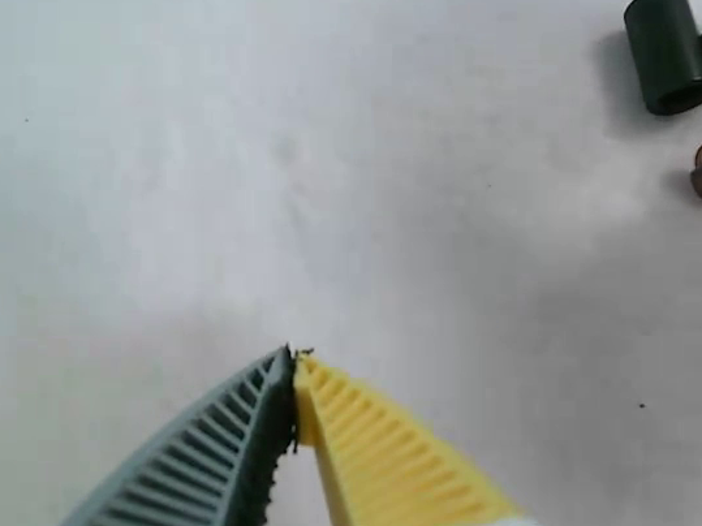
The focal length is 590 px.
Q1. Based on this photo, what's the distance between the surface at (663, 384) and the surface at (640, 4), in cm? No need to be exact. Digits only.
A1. 12

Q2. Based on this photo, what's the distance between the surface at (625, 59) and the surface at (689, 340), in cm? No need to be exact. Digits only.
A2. 9

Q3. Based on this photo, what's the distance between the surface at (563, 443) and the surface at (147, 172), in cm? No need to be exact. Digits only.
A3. 14

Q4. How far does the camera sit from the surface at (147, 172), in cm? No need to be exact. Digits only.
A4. 19

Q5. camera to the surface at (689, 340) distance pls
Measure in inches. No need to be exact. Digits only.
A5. 6

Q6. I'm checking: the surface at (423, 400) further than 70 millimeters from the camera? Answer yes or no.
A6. Yes.

